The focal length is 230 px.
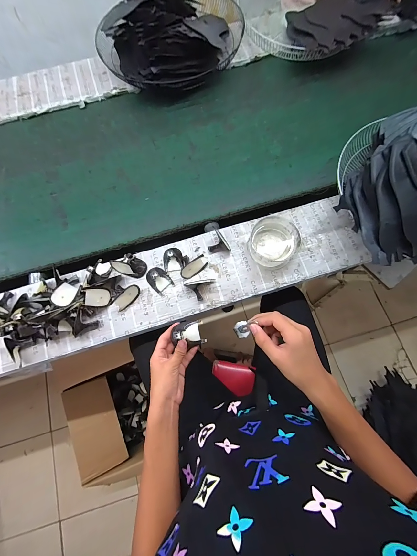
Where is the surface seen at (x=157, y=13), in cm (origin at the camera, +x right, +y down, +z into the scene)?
(-14.3, -74.2, 64.2)

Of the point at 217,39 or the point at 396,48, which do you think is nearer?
the point at 217,39

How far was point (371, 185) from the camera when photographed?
51.7 centimetres

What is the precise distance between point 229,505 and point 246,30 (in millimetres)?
1209

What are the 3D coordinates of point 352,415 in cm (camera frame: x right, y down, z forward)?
(21.2, 20.2, 33.7)

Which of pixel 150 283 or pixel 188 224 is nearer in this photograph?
pixel 150 283

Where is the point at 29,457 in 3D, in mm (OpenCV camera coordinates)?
(-931, 936, 1191)

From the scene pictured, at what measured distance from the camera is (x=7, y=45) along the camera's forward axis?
1.214 metres

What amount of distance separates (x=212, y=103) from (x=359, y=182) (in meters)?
0.530

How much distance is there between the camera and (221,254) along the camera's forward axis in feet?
1.948

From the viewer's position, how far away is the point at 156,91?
0.766m

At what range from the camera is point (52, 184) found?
690 millimetres

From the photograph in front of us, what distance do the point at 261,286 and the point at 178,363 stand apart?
271mm

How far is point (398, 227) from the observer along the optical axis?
1.627ft

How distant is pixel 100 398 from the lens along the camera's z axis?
1.001m

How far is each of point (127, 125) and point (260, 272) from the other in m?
0.641

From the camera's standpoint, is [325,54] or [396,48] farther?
[396,48]

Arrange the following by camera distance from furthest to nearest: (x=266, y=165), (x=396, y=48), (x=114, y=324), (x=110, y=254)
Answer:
(x=396, y=48) > (x=266, y=165) > (x=110, y=254) > (x=114, y=324)

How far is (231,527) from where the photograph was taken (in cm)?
20.1

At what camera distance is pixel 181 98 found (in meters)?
0.761

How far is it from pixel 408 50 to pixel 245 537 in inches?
59.47

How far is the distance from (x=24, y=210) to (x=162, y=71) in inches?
22.64

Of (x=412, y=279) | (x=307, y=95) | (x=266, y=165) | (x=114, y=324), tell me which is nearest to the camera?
(x=114, y=324)
